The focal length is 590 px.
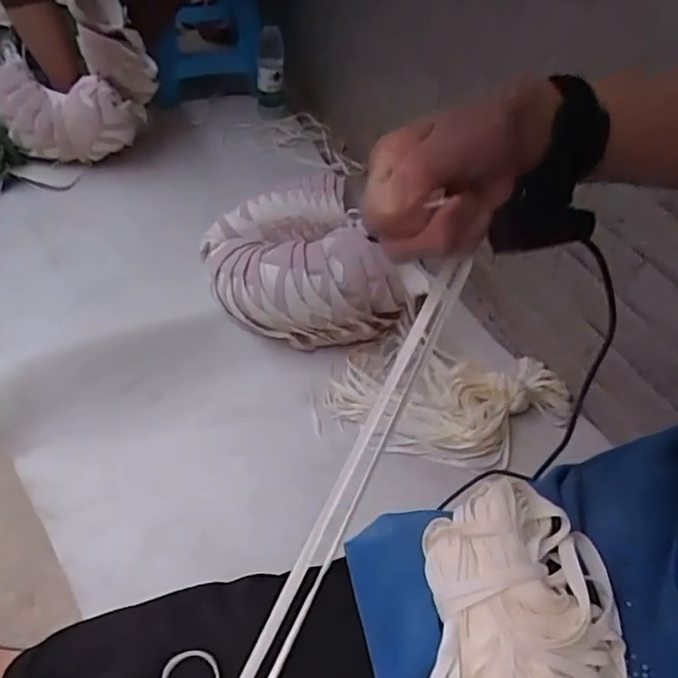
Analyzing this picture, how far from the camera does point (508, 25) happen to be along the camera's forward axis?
1.007 m

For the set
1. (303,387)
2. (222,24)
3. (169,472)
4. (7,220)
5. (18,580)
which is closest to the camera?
(18,580)

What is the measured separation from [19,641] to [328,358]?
23.82 inches

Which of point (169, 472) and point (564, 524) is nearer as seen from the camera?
point (564, 524)

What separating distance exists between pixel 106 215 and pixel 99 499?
0.767 meters

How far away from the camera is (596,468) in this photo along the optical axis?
0.438 m

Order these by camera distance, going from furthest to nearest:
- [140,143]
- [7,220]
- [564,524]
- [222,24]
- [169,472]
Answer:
[222,24]
[140,143]
[7,220]
[169,472]
[564,524]

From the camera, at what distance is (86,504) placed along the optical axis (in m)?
0.829

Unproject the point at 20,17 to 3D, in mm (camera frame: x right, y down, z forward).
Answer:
(-735, -725, 1400)

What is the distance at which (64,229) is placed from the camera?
1299 millimetres

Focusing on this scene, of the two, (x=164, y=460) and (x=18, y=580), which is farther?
(x=164, y=460)

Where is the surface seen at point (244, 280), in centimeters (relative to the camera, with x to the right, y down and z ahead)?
(-15.6, -8.8, 96.2)

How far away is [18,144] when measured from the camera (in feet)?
4.480

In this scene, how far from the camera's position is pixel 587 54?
3.667ft

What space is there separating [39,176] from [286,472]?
3.201ft

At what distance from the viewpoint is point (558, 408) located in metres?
0.950

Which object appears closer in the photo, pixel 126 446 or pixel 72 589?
pixel 72 589

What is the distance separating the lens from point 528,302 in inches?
37.36

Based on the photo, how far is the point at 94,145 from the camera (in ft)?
4.512

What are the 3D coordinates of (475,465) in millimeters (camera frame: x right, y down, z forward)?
(201, 194, 877)

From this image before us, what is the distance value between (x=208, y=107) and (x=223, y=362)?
865 millimetres

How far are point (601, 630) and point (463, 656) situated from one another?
82 mm

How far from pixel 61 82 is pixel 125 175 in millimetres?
327
